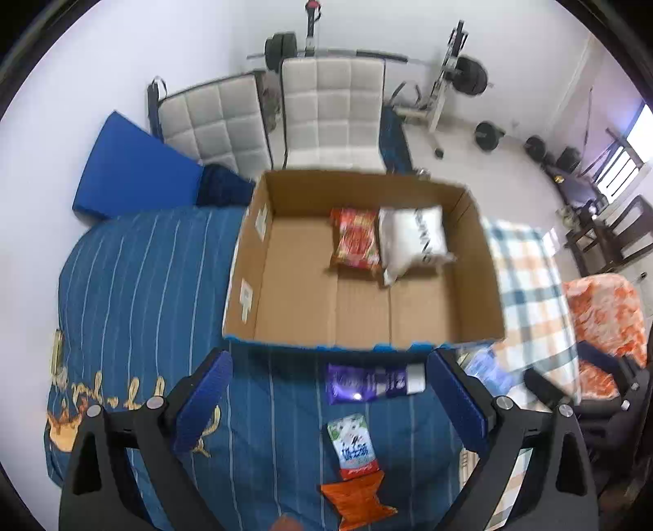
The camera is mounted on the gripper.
| distance camera to pixel (458, 97) | 1552mm |
| farther from viewpoint pixel (505, 281) vs pixel (241, 233) | Pixel (505, 281) |
| pixel (163, 168) depth estimate | 585mm |
| depth at pixel (343, 493) | 241mm |
| pixel (496, 278) z distance from camera | 275mm |
| 3D distance between pixel (458, 97) and pixel (241, 233) | 2331mm |
| depth to pixel (332, 491) | 245mm |
